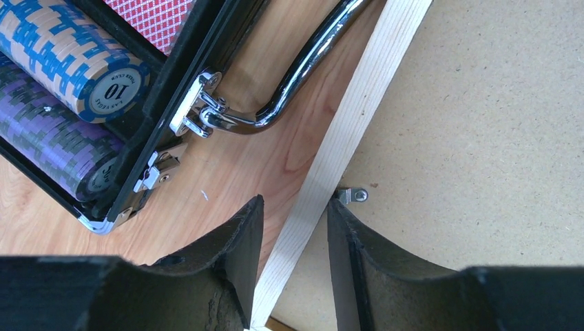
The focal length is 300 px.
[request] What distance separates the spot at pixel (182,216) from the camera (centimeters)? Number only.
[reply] 19.5
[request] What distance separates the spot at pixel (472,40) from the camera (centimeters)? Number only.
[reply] 12.1
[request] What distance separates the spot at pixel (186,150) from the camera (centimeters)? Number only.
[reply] 17.8
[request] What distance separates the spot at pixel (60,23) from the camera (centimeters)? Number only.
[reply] 12.6
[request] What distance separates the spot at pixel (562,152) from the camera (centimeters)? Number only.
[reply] 12.7
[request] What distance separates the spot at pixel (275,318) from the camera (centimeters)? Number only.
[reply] 20.3
